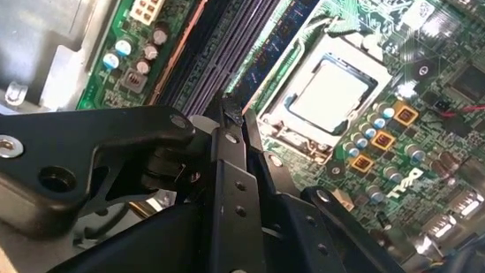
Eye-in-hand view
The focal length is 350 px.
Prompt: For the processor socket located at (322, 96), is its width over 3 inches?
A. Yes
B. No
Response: B. No

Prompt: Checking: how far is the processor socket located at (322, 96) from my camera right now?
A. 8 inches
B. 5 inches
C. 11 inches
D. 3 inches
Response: A. 8 inches

